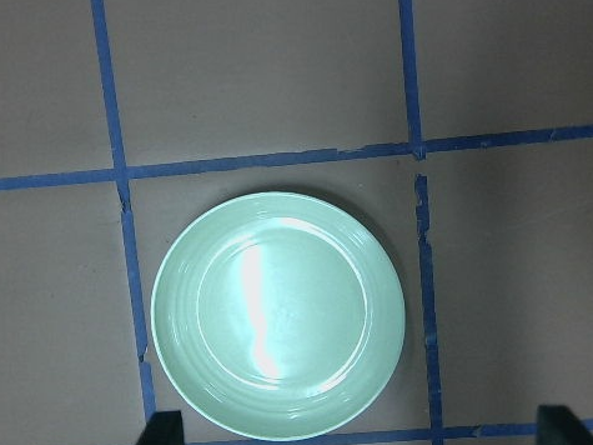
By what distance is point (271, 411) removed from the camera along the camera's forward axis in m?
0.492

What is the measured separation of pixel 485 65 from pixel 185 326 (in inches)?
12.67

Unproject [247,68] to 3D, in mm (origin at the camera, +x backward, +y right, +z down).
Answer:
(-461, -39, -124)

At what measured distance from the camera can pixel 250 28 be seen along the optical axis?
457 mm

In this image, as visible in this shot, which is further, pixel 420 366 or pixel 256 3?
pixel 420 366

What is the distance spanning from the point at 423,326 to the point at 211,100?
10.03 inches

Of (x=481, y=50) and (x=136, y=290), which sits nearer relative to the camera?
(x=481, y=50)

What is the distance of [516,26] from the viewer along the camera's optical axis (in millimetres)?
440

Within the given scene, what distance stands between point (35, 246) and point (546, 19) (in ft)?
1.490

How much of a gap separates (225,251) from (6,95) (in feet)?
0.725

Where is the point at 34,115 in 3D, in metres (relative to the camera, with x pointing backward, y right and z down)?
(-0.480, -0.216, -0.088)

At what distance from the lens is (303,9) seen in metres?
0.451

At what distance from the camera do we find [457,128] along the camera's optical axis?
1.492ft

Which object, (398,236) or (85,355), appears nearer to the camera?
(398,236)

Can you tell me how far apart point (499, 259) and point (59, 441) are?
0.413 m

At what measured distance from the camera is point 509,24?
0.441 meters

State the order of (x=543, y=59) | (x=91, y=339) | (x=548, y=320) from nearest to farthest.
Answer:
1. (x=543, y=59)
2. (x=548, y=320)
3. (x=91, y=339)

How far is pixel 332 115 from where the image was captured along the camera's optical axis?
46.1 cm

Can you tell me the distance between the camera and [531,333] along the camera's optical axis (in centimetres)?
47.3

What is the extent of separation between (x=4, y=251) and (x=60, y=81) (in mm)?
152

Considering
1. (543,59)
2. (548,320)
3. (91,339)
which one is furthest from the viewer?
(91,339)

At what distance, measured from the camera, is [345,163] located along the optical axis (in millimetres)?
466

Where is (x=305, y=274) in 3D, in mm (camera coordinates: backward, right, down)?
(-478, 7, 43)
